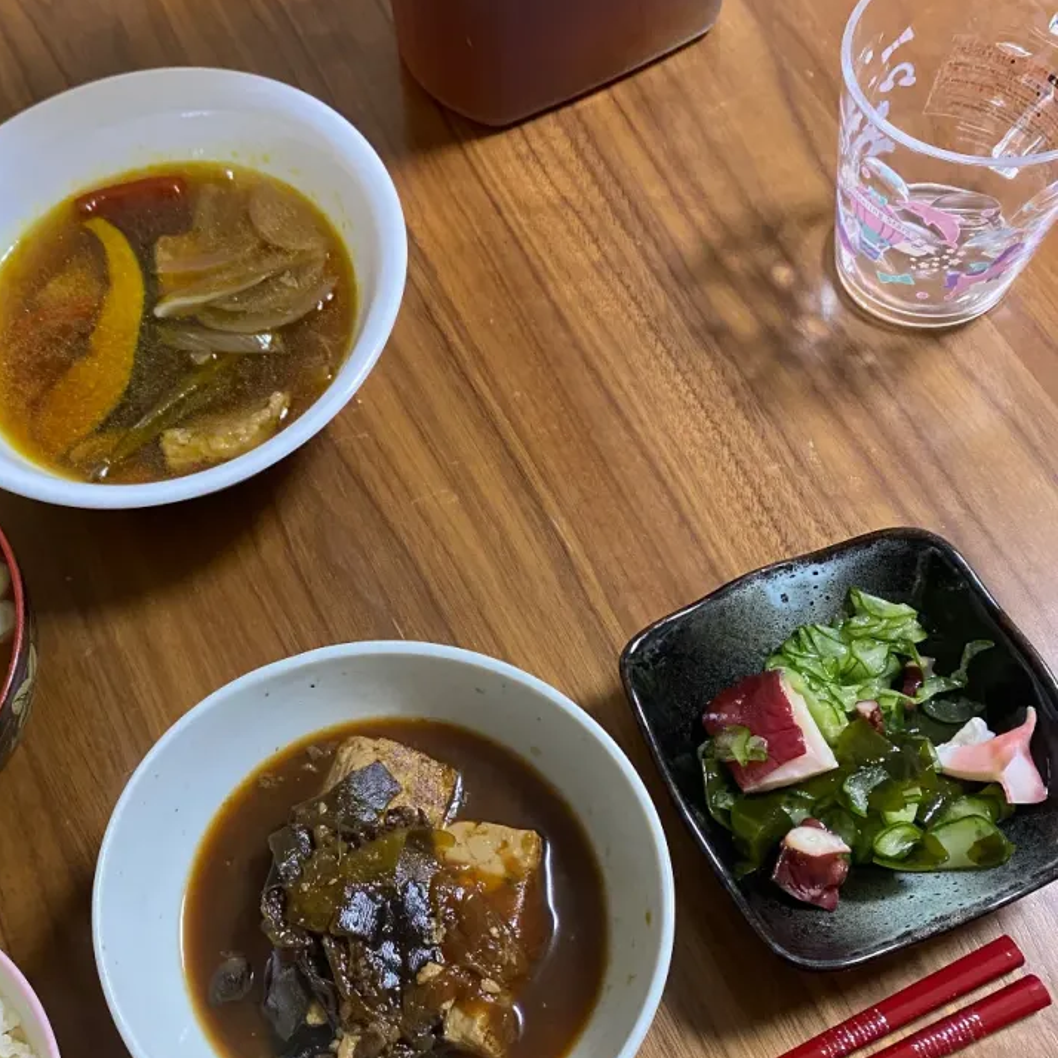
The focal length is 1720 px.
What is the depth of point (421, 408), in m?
0.514
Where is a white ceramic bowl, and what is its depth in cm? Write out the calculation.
Pixel: (230, 762)
Endpoints: (98, 938), (667, 858)
Span in the image = √((667 − 98)² + (938 − 858)²) = 575 px
Actual span ≈ 14.5 cm
Depth = focal length × actual span / span in the image = 1720 × 14.5 / 575 = 43.4 cm
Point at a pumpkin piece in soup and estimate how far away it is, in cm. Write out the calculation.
Pixel: (102, 353)
Endpoints: (62, 455), (131, 246)
Span in the image = √((131 − 62)² + (455 − 246)²) = 220 px
Actual span ≈ 6.6 cm
Depth = focal length × actual span / span in the image = 1720 × 6.6 / 220 = 51.6 cm
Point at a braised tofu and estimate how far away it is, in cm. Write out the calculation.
Pixel: (406, 774)
Endpoints: (340, 747), (460, 802)
Span in the image = √((460 − 340)² + (802 − 747)²) = 132 px
Actual span ≈ 3.5 cm
Depth = focal length × actual span / span in the image = 1720 × 3.5 / 132 = 45.6 cm
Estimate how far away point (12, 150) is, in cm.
52.3
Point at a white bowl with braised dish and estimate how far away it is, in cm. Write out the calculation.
Pixel: (383, 916)
Endpoints: (98, 938), (667, 892)
Span in the image = √((667 − 98)² + (938 − 892)²) = 571 px
Actual span ≈ 14.5 cm
Depth = focal length × actual span / span in the image = 1720 × 14.5 / 571 = 43.7 cm
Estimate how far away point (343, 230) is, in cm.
50.8
